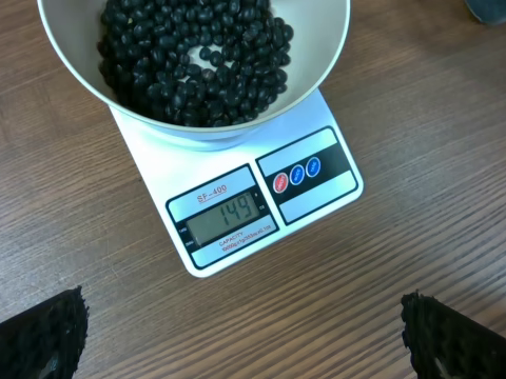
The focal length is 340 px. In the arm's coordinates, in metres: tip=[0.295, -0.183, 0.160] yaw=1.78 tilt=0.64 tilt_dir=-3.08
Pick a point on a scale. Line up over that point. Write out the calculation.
Scale: pixel (156, 159)
Going straight down, the gripper lands at: (226, 272)
Offset right in the image ≈ -0.053 m
Offset up in the image ≈ 0.081 m
Image right, in the arm's axes = (cos(yaw), sin(yaw)) = (cos(1.78), sin(1.78)) = (-0.208, 0.978)
Image up, in the arm's axes = (-sin(yaw), cos(yaw)) = (-0.978, -0.208)
Move = offset right · image right + offset up · image up = -0.053 · (-0.208, 0.978) + 0.081 · (-0.978, -0.208) = (-0.068, -0.069) m
Target = tip + move = (0.295, -0.183) + (-0.068, -0.069) = (0.227, -0.252) m
Distance to move = √((-0.068)² + (-0.069)²) = 0.097 m
Lined up before moving (within 0.02 m)? 0.097 ≥ 0.02, so no
